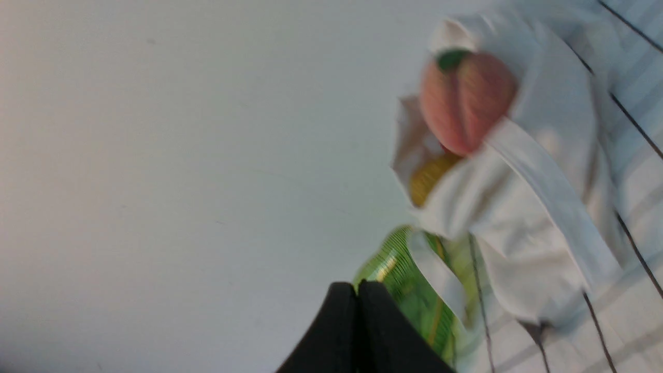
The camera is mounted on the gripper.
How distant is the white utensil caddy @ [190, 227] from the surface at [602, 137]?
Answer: No white utensil caddy in this image
